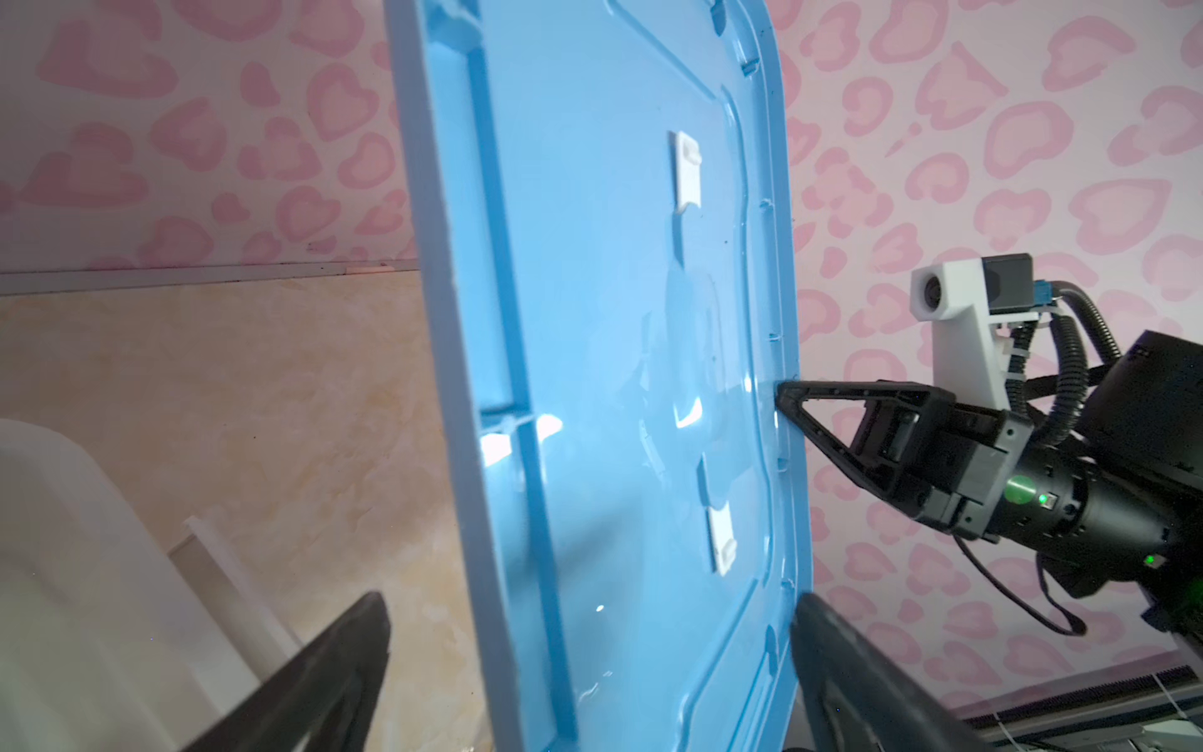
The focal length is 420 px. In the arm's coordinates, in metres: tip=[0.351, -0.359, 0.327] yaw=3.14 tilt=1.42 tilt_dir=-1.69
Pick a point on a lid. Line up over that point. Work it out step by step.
Lid: at (595, 121)
Where the gripper would land: (554, 635)
Gap right in the image ≈ -0.047 m, ignoring height (the point only appears right of the landing spot because of the viewpoint)
Gap up in the image ≈ 0.081 m
Image right, in the arm's axes = (cos(yaw), sin(yaw)) = (cos(3.14), sin(3.14)) = (-1.000, 0.002)
Image up, in the arm's axes = (-sin(yaw), cos(yaw)) = (-0.002, -1.000)
Move = gap right · image right + gap up · image up = -0.047 · (-1.000, 0.002) + 0.081 · (-0.002, -1.000) = (0.047, -0.081) m
Goal = tip + move = (0.351, -0.359) + (0.047, -0.081) = (0.398, -0.440) m
Distance to move = √(0.047² + (-0.081)²) = 0.094 m
Lined up before moving (within 0.02 m)? 0.094 ≥ 0.02, so no
